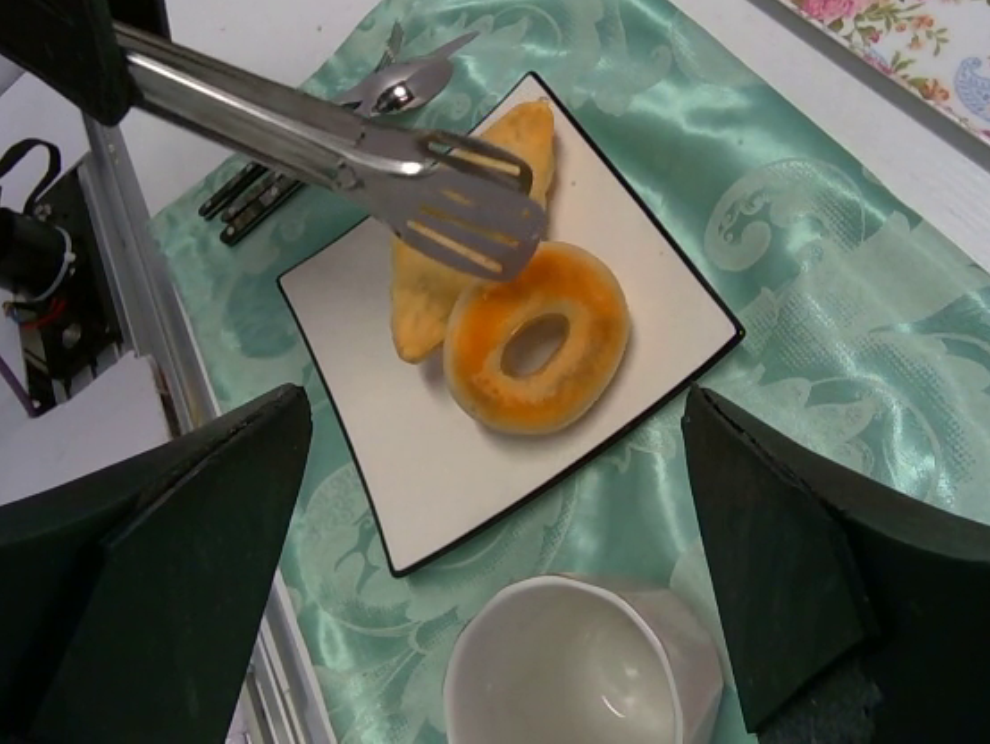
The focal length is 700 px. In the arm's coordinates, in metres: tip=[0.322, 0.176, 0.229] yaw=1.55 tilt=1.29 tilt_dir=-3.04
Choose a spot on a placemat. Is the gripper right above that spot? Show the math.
Placemat: pixel (889, 355)
Where the gripper would land: (683, 513)
Error right in the picture ≈ 0.098 m
Error up in the picture ≈ 0.064 m
Picture right, in the arm's axes = (cos(yaw), sin(yaw)) = (cos(1.55), sin(1.55)) = (0.021, 1.000)
Picture up, in the arm's axes = (-sin(yaw), cos(yaw)) = (-1.000, 0.021)
Move = error right · picture right + error up · picture up = 0.098 · (0.021, 1.000) + 0.064 · (-1.000, 0.021) = (-0.062, 0.099) m
Target = tip + move = (0.322, 0.176) + (-0.062, 0.099) = (0.260, 0.275) m
Distance to move = √((-0.062)² + 0.099²) = 0.117 m
Lined up (within 0.02 m)? 0.117 ≥ 0.02, so no
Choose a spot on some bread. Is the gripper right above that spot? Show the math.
Bread: pixel (427, 287)
Where the gripper would land: (683, 513)
Error right in the picture ≈ -0.111 m
Error up in the picture ≈ 0.112 m
Picture right, in the arm's axes = (cos(yaw), sin(yaw)) = (cos(1.55), sin(1.55)) = (0.021, 1.000)
Picture up, in the arm's axes = (-sin(yaw), cos(yaw)) = (-1.000, 0.021)
Move = error right · picture right + error up · picture up = -0.111 · (0.021, 1.000) + 0.112 · (-1.000, 0.021) = (-0.114, -0.109) m
Target = tip + move = (0.322, 0.176) + (-0.114, -0.109) = (0.208, 0.067) m
Distance to move = √((-0.114)² + (-0.109)²) = 0.158 m
Lined up (within 0.02 m)? 0.158 ≥ 0.02, so no
